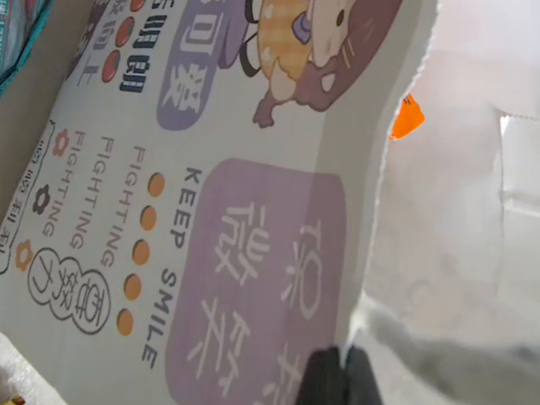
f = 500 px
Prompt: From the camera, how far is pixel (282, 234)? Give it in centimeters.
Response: 12.1 centimeters

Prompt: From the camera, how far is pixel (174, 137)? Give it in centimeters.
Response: 17.2 centimeters

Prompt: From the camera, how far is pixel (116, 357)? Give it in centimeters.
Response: 16.8 centimeters

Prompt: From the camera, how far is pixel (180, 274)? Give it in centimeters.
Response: 15.0 centimeters

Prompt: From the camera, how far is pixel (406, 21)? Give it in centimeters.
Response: 10.0 centimeters

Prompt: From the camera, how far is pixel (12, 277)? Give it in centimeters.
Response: 25.7 centimeters

